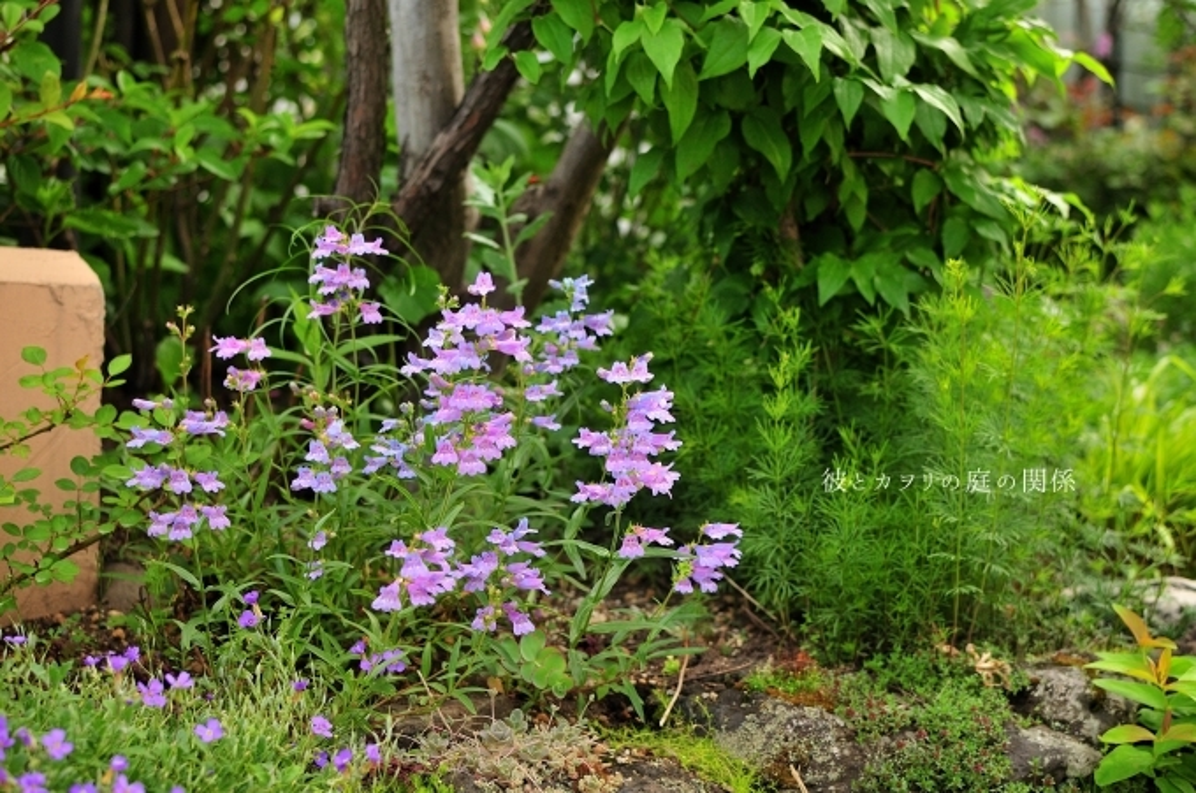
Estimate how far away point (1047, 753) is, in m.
2.680
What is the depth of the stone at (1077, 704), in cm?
282.0
